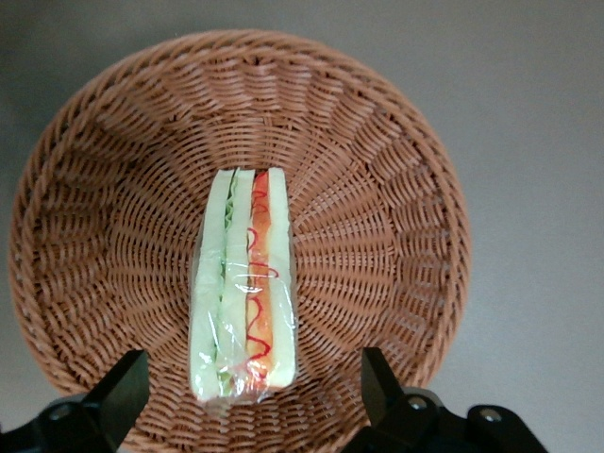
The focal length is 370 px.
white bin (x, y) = no white bin visible
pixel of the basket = (387, 180)
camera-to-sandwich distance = 19.0 cm
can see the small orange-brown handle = no
